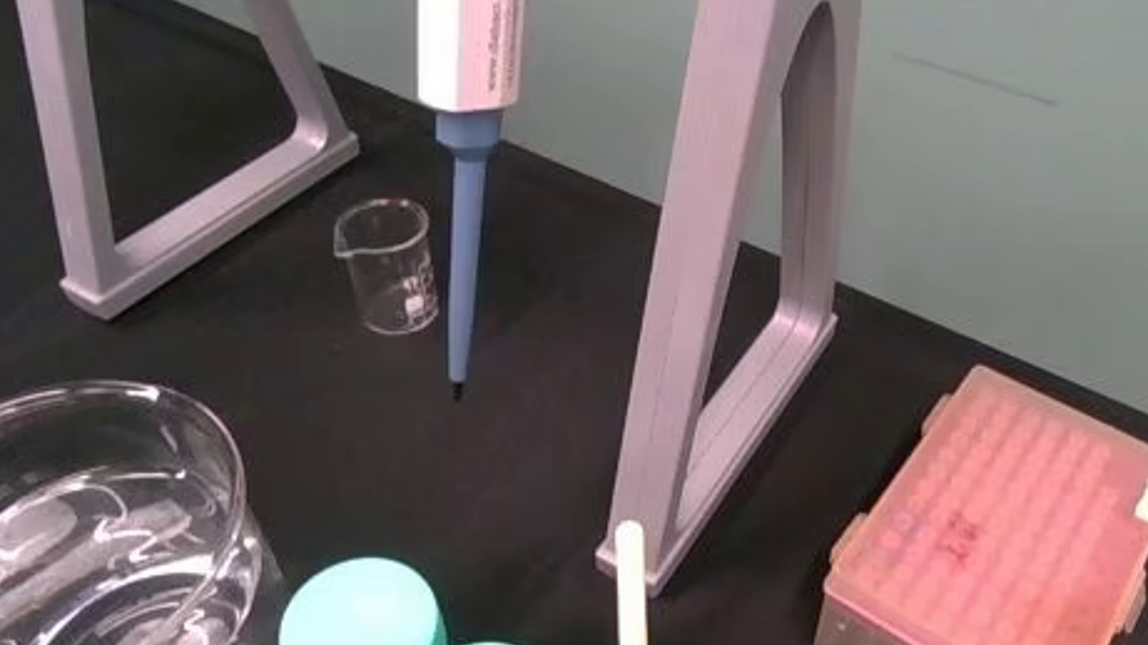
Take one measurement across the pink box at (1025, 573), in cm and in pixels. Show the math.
Physical size ≈ 8.2 cm
Opposite edges: (888, 488), (1116, 630)
Size in pixels = √((1116 - 888)² + (630 - 488)²) = 269 px
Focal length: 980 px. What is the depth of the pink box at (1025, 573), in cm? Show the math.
Depth = focal length · physical size / size in pixels = 980 · 8.2 / 269 = 29.9 cm
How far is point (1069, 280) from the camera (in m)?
0.73
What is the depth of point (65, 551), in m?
0.27
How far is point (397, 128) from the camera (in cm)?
55.5
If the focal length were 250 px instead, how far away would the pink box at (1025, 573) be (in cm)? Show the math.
Depth = focal length · physical size / size in pixels = 250 · 8.2 / 269 = 7.6 cm
